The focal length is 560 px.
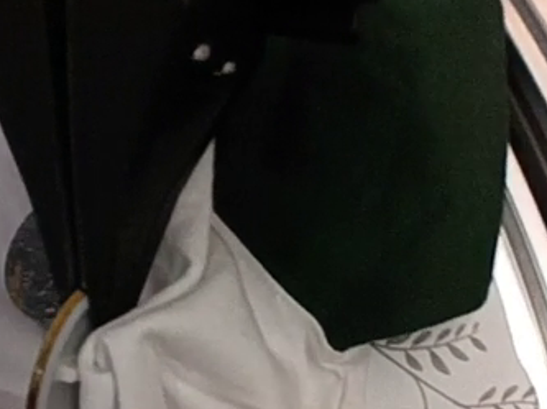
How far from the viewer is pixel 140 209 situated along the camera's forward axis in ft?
0.343

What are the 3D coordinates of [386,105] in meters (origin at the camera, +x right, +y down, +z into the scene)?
(0.033, -0.028, 0.157)

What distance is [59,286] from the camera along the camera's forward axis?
10.8 centimetres

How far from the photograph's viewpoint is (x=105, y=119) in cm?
9.0

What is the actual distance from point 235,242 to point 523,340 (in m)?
0.097

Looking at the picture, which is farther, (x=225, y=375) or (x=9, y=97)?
(x=225, y=375)

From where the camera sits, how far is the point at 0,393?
0.151 metres

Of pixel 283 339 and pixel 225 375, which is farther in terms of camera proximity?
pixel 283 339

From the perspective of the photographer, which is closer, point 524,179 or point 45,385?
point 45,385

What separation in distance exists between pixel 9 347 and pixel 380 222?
0.118 meters

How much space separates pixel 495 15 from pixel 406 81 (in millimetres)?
49

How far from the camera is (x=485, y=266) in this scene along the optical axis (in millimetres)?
155

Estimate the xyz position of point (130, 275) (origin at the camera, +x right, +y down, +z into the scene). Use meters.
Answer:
(-0.029, 0.014, 0.111)

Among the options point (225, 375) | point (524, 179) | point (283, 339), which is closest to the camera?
point (225, 375)

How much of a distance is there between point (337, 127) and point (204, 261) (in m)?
0.062

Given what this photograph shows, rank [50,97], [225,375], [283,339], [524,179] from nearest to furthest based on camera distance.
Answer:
1. [50,97]
2. [225,375]
3. [283,339]
4. [524,179]

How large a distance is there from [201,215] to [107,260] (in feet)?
0.089

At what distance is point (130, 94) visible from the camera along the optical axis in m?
0.087

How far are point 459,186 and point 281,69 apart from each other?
6.2cm

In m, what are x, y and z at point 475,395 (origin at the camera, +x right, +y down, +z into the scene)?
(0.061, 0.054, 0.152)

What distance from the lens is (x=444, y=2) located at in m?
0.161

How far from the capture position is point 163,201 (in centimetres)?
11.2

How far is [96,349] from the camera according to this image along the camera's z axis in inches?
4.06
